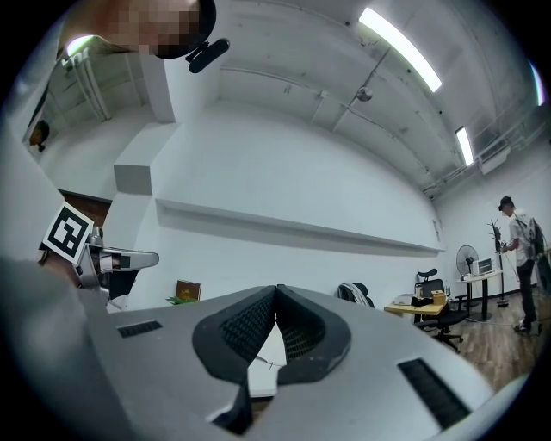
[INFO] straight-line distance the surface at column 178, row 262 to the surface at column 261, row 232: 64.1 centimeters
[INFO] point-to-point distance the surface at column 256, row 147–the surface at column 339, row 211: 93.4 centimeters
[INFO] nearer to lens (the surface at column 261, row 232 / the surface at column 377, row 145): the surface at column 261, row 232
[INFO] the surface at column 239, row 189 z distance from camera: 89.6 centimeters
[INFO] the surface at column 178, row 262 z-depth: 76.0 centimeters
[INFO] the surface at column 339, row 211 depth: 106.3 centimeters
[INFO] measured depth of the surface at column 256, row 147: 109.3 centimeters
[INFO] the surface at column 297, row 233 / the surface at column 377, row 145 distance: 211.7 centimeters
